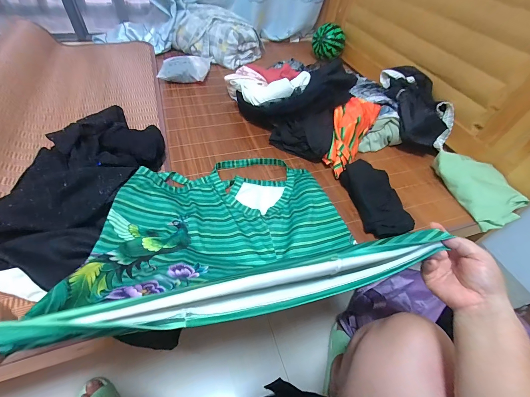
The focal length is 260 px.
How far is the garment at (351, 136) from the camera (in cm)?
70.2
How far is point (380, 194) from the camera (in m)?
0.56
